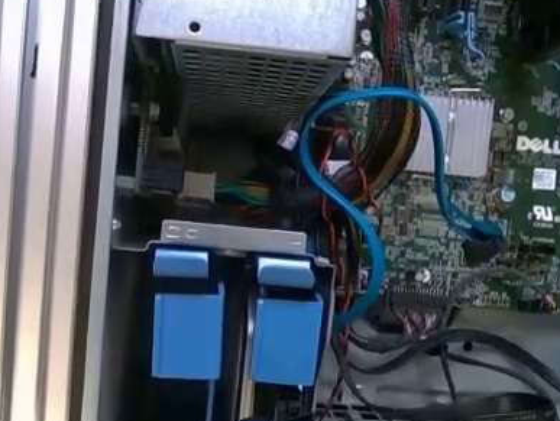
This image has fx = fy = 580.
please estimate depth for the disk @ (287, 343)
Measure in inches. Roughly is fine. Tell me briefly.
Approximately 7 inches.
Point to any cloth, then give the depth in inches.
No cloth in view, so I can't say.
